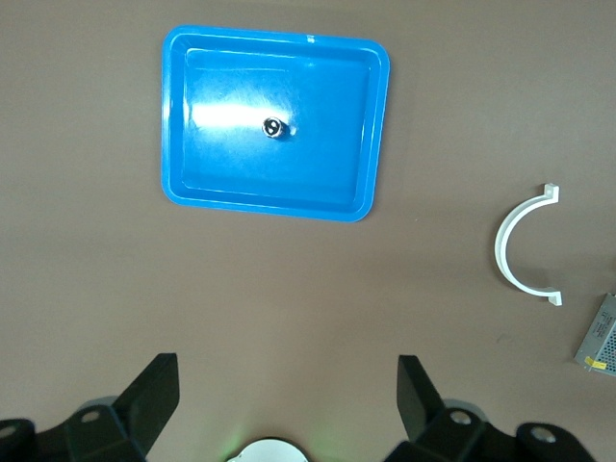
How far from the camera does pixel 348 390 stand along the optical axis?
0.686m

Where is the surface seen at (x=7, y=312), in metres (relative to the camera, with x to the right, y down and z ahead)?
(-0.561, 0.142, 0.683)

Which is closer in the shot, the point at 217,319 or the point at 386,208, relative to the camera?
the point at 386,208

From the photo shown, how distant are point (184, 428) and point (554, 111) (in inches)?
33.55

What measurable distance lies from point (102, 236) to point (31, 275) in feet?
0.527

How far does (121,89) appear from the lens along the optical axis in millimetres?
584

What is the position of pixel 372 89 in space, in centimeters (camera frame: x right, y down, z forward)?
(9.2, -21.8, 55.4)

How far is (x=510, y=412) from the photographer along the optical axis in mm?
679

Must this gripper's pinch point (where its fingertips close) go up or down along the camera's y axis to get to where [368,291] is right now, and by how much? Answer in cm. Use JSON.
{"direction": "down", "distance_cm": 3.4}

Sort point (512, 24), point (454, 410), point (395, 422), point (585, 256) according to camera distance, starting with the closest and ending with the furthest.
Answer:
point (454, 410)
point (512, 24)
point (585, 256)
point (395, 422)

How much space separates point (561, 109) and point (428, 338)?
42.0cm

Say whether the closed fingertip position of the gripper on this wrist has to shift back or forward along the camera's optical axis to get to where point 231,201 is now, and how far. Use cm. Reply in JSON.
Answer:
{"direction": "forward", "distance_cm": 43.0}

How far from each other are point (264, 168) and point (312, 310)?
0.838 feet

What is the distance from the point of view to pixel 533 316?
0.635 m

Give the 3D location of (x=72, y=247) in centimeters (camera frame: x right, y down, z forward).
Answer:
(-41.7, 2.2, 64.8)

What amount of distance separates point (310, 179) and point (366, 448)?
522 millimetres

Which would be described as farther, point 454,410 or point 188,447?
point 188,447

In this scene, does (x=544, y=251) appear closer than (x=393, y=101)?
No

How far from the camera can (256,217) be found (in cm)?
61.9

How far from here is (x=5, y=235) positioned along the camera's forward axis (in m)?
0.649

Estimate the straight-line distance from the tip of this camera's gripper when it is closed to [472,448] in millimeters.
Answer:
88

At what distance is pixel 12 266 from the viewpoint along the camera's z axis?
0.661m

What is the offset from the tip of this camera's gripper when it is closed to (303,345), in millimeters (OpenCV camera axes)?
(-3, 135, 504)

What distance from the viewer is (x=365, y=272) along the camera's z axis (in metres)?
0.632

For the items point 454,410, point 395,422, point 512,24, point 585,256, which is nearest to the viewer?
point 454,410

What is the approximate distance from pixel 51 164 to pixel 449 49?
2.161 ft

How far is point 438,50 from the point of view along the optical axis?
0.548 m
